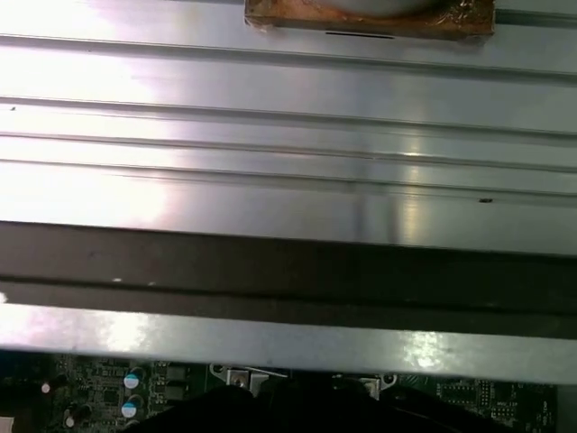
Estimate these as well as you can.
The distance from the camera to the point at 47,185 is 23.2 centimeters.
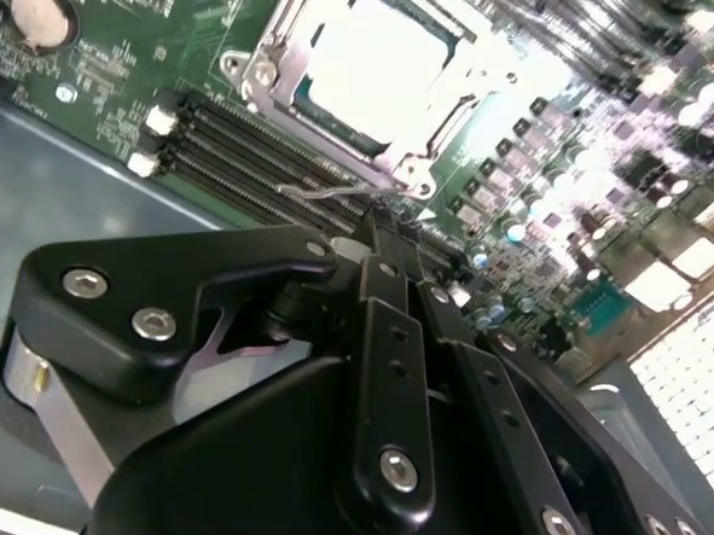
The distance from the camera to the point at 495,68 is 18.4 centimeters.
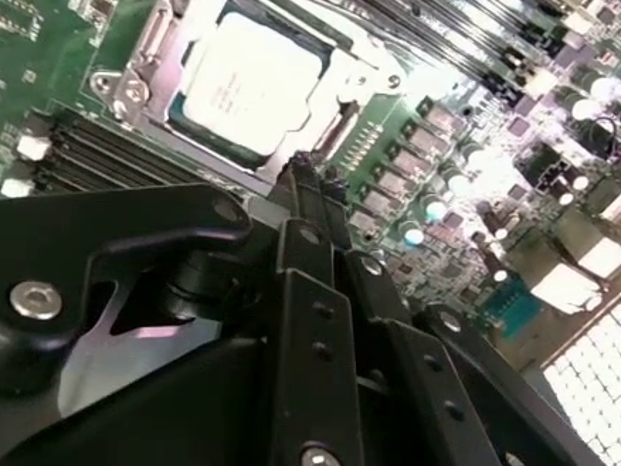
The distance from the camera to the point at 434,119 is 21.7 centimeters.
